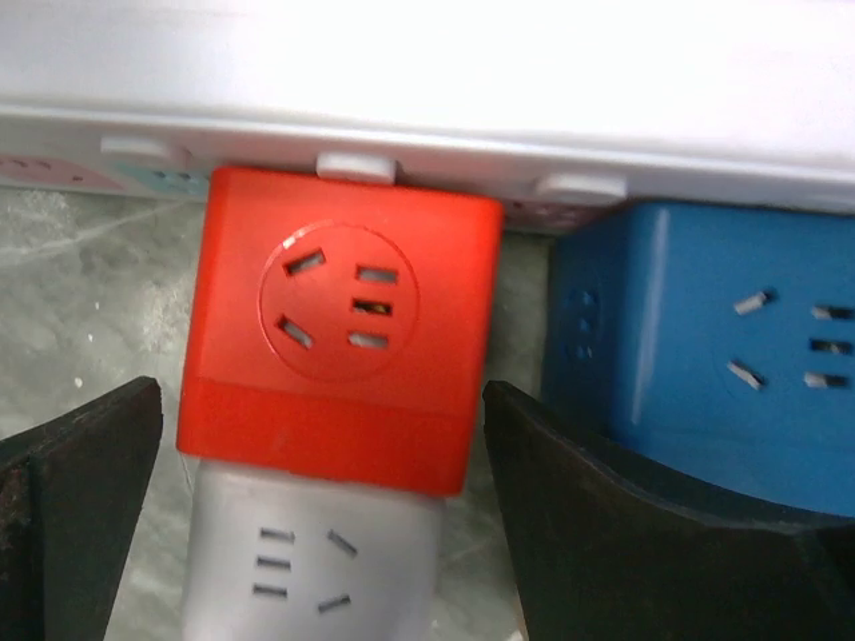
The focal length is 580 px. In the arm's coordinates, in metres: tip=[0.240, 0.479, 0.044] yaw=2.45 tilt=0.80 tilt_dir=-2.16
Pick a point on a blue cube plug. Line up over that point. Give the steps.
Blue cube plug: at (739, 349)
Spot straight below the gripper: (319, 390)
Error right in the picture ~ 0.084 m
Error up in the picture ~ 0.016 m
Picture right, in the arm's axes = (cos(yaw), sin(yaw)) = (cos(2.45), sin(2.45)) = (-0.770, 0.638)
Picture up, in the arm's axes = (-sin(yaw), cos(yaw)) = (-0.638, -0.770)
Move = error right * picture right + error up * picture up = 0.084 * (-0.770, 0.638) + 0.016 * (-0.638, -0.770) = (-0.075, 0.041) m
Goal = tip + move = (0.240, 0.479) + (-0.075, 0.041) = (0.165, 0.520) m
Distance to move = sqrt((-0.075)**2 + 0.041**2) = 0.085 m
Lined up to begin with (within 0.02 m)? 0.085 >= 0.02, so no
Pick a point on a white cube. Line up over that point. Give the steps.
White cube: at (299, 561)
Spot straight below the gripper: (319, 390)
Error right in the picture ~ 0.000 m
Error up in the picture ~ -0.033 m
Picture right, in the arm's axes = (cos(yaw), sin(yaw)) = (cos(2.45), sin(2.45)) = (-0.770, 0.638)
Picture up, in the arm's axes = (-sin(yaw), cos(yaw)) = (-0.638, -0.770)
Move = error right * picture right + error up * picture up = 0.000 * (-0.770, 0.638) + (-0.033) * (-0.638, -0.770) = (0.021, 0.025) m
Goal = tip + move = (0.240, 0.479) + (0.021, 0.025) = (0.261, 0.504) m
Distance to move = sqrt(0.021**2 + 0.025**2) = 0.033 m
Lined up to begin with (within 0.02 m)? 0.033 >= 0.02, so no
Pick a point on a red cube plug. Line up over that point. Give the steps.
Red cube plug: at (341, 327)
Spot straight below the gripper: (319, 390)
Error right in the picture ~ 0.010 m
Error up in the picture ~ 0.020 m
Picture right, in the arm's axes = (cos(yaw), sin(yaw)) = (cos(2.45), sin(2.45)) = (-0.770, 0.638)
Picture up, in the arm's axes = (-sin(yaw), cos(yaw)) = (-0.638, -0.770)
Move = error right * picture right + error up * picture up = 0.010 * (-0.770, 0.638) + 0.020 * (-0.638, -0.770) = (-0.020, -0.009) m
Goal = tip + move = (0.240, 0.479) + (-0.020, -0.009) = (0.220, 0.470) m
Distance to move = sqrt((-0.020)**2 + (-0.009)**2) = 0.022 m
Lined up to begin with (within 0.02 m)? 0.022 >= 0.02, so no
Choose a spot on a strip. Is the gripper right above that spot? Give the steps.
Strip: at (326, 79)
Spot straight below the gripper: (319, 390)
Error right in the picture ~ 0.009 m
Error up in the picture ~ 0.062 m
Picture right, in the arm's axes = (cos(yaw), sin(yaw)) = (cos(2.45), sin(2.45)) = (-0.770, 0.638)
Picture up, in the arm's axes = (-sin(yaw), cos(yaw)) = (-0.638, -0.770)
Move = error right * picture right + error up * picture up = 0.009 * (-0.770, 0.638) + 0.062 * (-0.638, -0.770) = (-0.046, -0.042) m
Goal = tip + move = (0.240, 0.479) + (-0.046, -0.042) = (0.194, 0.437) m
Distance to move = sqrt((-0.046)**2 + (-0.042)**2) = 0.062 m
Lined up (within 0.02 m)? 0.062 >= 0.02, so no
